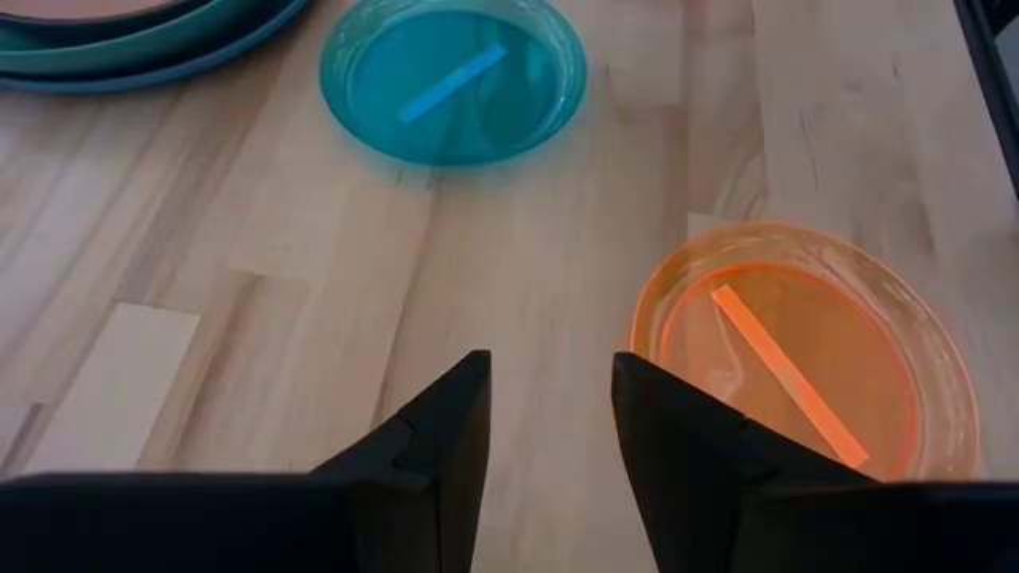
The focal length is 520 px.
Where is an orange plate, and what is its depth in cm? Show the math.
Position in the image: (796, 350)
Opposite edges: (662, 263), (977, 420)
Apparent size = sqrt((977 - 662)**2 + (420 - 263)**2) = 352 px
Real size ~ 16.2 cm
Distance = focal length * real size / apparent size = 520 * 16.2 / 352 = 23.9 cm
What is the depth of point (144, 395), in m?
0.223
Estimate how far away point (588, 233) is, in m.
0.271
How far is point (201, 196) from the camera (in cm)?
26.8
